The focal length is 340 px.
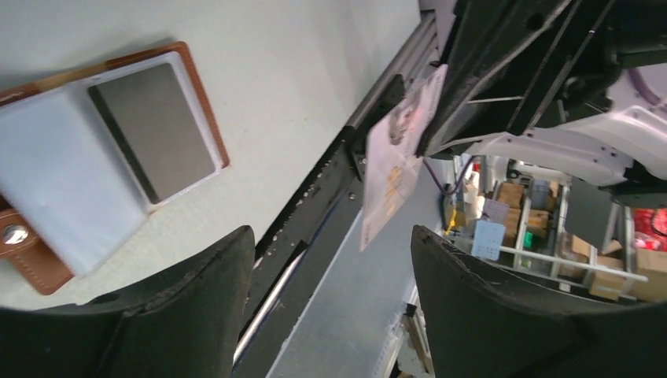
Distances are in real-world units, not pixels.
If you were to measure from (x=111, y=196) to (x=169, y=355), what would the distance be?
173 millimetres

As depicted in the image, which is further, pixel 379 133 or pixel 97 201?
pixel 97 201

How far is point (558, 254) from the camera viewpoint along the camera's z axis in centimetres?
381.0

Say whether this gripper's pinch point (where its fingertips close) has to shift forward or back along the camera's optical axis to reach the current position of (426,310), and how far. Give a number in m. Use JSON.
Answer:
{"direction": "back", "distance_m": 0.030}

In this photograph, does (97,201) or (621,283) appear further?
(621,283)

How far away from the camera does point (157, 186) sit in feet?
0.786

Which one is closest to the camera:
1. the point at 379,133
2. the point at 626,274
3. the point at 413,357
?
the point at 379,133

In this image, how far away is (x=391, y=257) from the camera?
2.240 ft

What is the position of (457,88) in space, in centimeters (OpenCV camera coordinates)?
(5.9, -4.9, 16.2)

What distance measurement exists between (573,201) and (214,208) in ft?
3.633

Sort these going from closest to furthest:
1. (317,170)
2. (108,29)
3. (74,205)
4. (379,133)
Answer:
(379,133) → (74,205) → (108,29) → (317,170)

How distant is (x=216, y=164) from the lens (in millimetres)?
270

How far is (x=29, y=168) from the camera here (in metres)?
0.164

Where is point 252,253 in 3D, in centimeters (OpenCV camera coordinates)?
(-3.5, 2.7, 14.2)

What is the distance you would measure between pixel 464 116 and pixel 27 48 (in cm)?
23.7

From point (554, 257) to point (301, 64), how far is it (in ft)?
14.046

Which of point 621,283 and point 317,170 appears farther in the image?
point 621,283

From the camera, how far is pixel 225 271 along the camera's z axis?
10.6 centimetres

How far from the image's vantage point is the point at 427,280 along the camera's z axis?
0.119 metres

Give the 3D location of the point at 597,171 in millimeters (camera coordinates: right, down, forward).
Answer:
(324, -24, 414)

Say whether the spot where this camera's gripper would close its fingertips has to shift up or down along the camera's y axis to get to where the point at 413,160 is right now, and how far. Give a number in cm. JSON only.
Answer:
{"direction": "up", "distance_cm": 3.2}

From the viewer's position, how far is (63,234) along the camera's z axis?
175mm

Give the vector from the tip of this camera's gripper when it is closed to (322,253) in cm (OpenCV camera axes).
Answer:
(-1.6, 6.7, 30.4)

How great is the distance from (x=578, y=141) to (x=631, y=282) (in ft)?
14.179

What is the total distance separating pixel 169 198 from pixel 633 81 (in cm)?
41.1

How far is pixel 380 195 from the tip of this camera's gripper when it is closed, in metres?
0.027

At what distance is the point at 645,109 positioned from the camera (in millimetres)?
309
